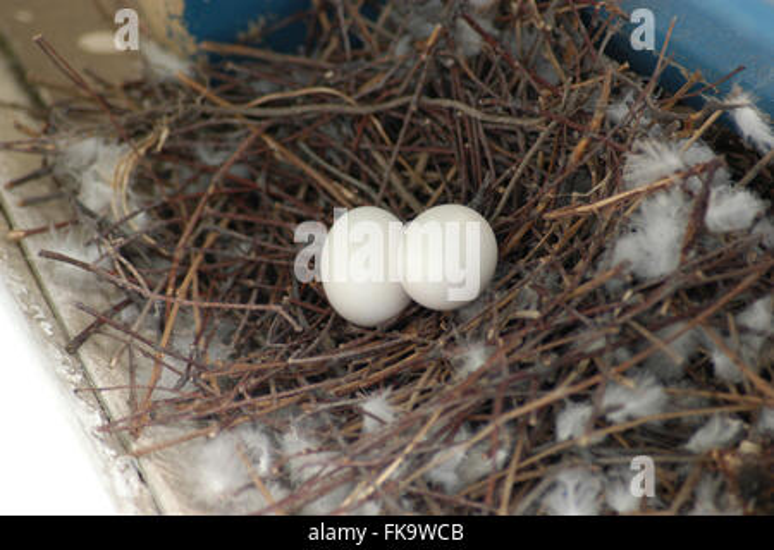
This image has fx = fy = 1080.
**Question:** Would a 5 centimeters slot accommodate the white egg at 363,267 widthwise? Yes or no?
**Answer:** Yes

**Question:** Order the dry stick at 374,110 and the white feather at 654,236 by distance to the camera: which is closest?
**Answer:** The nearer one is the white feather.

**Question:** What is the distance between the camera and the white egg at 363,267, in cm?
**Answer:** Close to 34.3 centimeters.

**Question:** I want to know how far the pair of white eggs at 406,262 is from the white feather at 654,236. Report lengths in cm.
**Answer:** Straight line: 7.5 centimeters.

